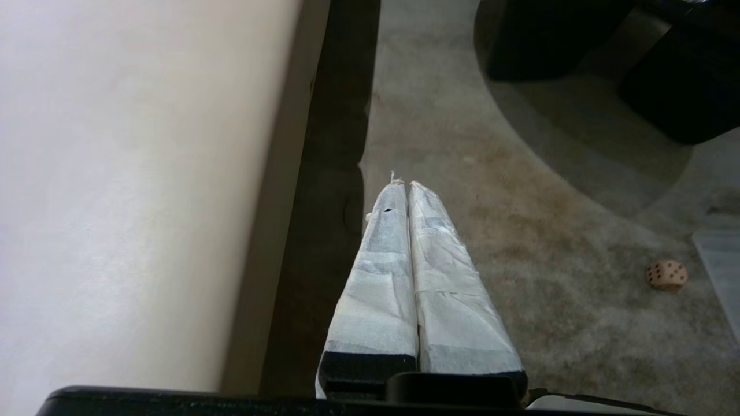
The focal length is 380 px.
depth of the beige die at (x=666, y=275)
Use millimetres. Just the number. 741
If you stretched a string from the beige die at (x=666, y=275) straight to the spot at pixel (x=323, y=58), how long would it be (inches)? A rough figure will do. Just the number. 36
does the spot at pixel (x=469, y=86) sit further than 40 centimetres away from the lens yep
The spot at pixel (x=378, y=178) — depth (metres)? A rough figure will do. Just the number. 0.82
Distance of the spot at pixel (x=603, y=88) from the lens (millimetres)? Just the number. 1016
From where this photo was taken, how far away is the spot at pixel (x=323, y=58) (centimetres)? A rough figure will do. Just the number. 96
